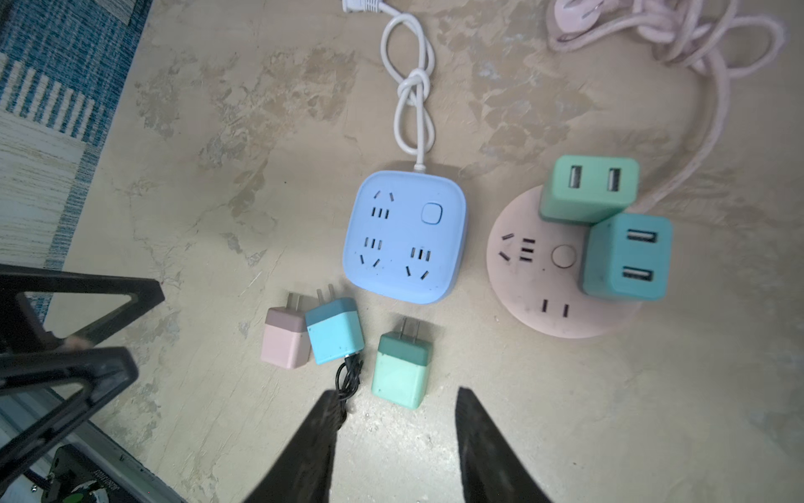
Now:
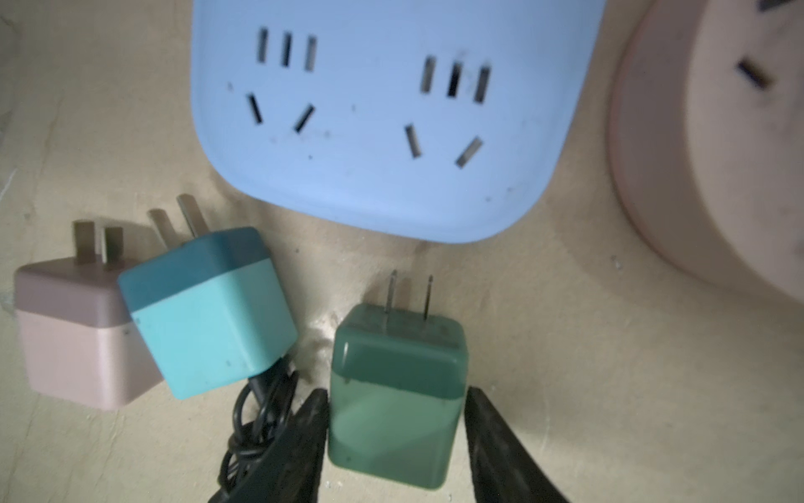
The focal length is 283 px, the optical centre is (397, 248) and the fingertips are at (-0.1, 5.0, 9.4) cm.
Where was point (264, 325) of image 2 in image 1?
[354, 335]
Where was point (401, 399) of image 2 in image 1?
[402, 364]
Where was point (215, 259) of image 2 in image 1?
[340, 307]
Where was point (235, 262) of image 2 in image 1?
[346, 309]
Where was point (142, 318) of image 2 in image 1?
[312, 328]
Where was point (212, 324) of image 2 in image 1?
[336, 331]
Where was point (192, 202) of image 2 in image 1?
[332, 287]
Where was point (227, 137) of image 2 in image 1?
[352, 267]
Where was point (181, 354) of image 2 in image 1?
[323, 343]
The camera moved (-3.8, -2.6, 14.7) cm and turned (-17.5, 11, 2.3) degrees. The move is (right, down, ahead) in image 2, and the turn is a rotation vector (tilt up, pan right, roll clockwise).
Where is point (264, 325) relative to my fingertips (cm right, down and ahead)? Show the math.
Same point in image 1: (354, 335)
Lens distortion: small, but non-square pixels can throw off triangulation
Estimated depth ≈ 9.3 cm
Right of the camera = (x - centre x) · depth / focal length = (264 - 397) · 9.3 / 283 = -4.4 cm
Down from the camera = (y - centre y) · depth / focal length = (325 - 248) · 9.3 / 283 = 2.5 cm
From the fingertips = (right, down, depth) - fingertips = (-4.4, 2.5, 9.3) - (-0.1, 5.0, 9.4) = (-4.3, -2.5, -0.1) cm
Would closing now pinch that exact spot? no
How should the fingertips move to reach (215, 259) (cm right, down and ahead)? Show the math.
Same point in image 1: (340, 307)
Lens distortion: small
With the camera's turn undone = (340, 307) rotated by (17.5, -11, -2.3) degrees = (282, 224)
Disparity in x = 282 - 215 = 67 px
Pixels from centre = 282 - 397 = -115 px
Depth = (focal length · move right - pixels from centre · move ahead) / disparity = (283 · (-3.8) - (-115) · 14.7) / 67 = (-1075.4 - (-1690.5)) / 67 = 615.1 / 67 = 9.2 cm
Right of the camera = (x - centre x) · depth / focal length = (215 - 397) · 9.2 / 283 = -5.9 cm
Down from the camera = (y - centre y) · depth / focal length = (259 - 248) · 9.2 / 283 = 0.4 cm
From the fingertips = (right, down, depth) - fingertips = (-5.9, 0.4, 9.2) - (-0.1, 5.0, 9.4) = (-5.8, -4.6, -0.2) cm
Would closing now pinch that exact spot? no
